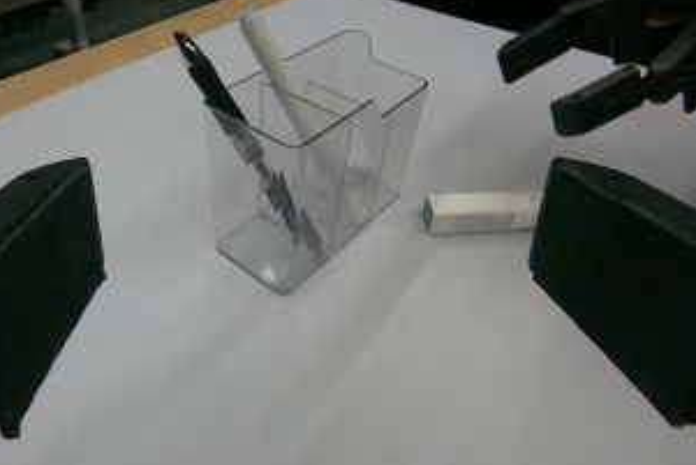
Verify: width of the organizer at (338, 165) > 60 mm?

Yes

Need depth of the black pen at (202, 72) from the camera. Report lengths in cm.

23.2 cm

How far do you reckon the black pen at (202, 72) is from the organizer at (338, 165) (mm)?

80 mm

